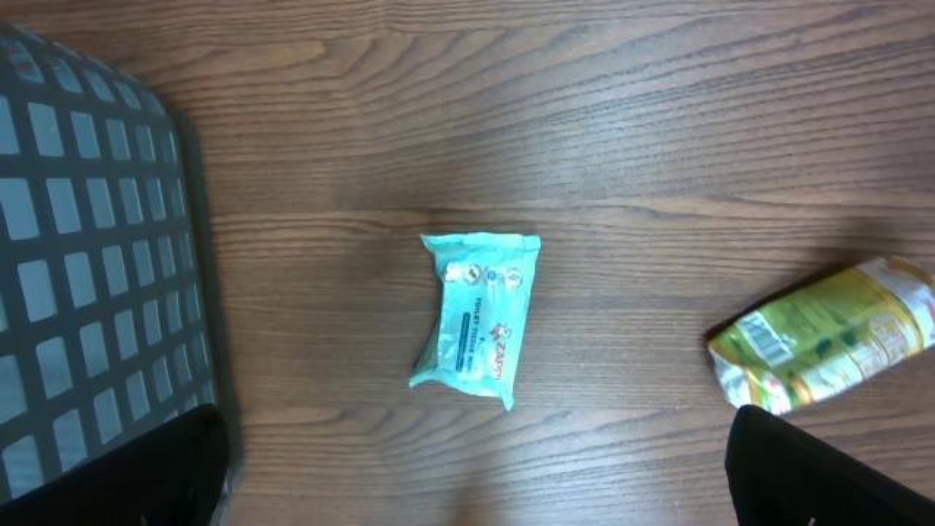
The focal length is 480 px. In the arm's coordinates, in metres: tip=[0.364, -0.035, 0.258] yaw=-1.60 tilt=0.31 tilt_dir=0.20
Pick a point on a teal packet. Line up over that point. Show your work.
Teal packet: at (485, 262)
Going straight down, the gripper lands at: (494, 256)
Gap right in the image ≈ -0.006 m
Gap up in the image ≈ -0.004 m
Image right, in the arm's axes = (cos(yaw), sin(yaw)) = (cos(-1.60), sin(-1.60)) = (-0.029, -1.000)
Image up, in the arm's axes = (-sin(yaw), cos(yaw)) = (1.000, -0.029)
Move = gap right × image right + gap up × image up = -0.006 × (-0.029, -1.000) + (-0.004) × (1.000, -0.029) = (-0.004, 0.006) m
New position = tip + move = (0.364, -0.035) + (-0.004, 0.006) = (0.360, -0.029) m
Length of the move = √((-0.004)² + 0.006²) = 0.007 m
Lined up already (within 0.02 m)? 0.007 < 0.02, so yes
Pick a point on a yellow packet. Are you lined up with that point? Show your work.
Yellow packet: at (845, 328)
Going straight down, the gripper lands at: (494, 256)
Gap right in the image ≈ 0.232 m
Gap up in the image ≈ -0.038 m
Image right, in the arm's axes = (cos(yaw), sin(yaw)) = (cos(-1.60), sin(-1.60)) = (-0.029, -1.000)
Image up, in the arm's axes = (-sin(yaw), cos(yaw)) = (1.000, -0.029)
Move = gap right × image right + gap up × image up = 0.232 × (-0.029, -1.000) + (-0.038) × (1.000, -0.029) = (-0.045, -0.231) m
New position = tip + move = (0.364, -0.035) + (-0.045, -0.231) = (0.319, -0.266) m
Length of the move = √((-0.045)² + (-0.231)²) = 0.235 m
Lined up (within 0.02 m)? 0.235 ≥ 0.02, so no
